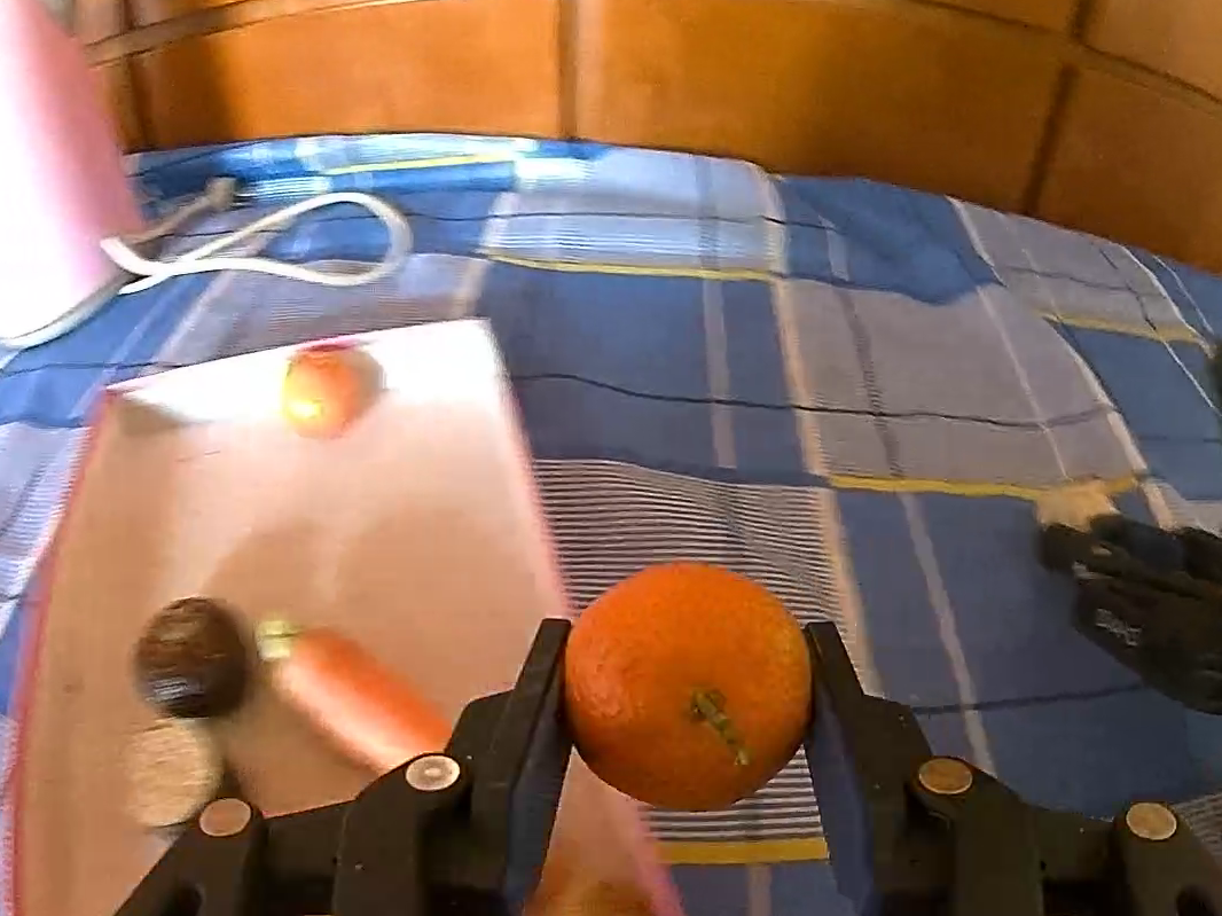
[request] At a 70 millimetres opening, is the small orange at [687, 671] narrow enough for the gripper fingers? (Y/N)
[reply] Y
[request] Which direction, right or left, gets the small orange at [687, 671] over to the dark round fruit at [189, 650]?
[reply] left
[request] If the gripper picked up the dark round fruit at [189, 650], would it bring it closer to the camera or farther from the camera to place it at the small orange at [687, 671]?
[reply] closer
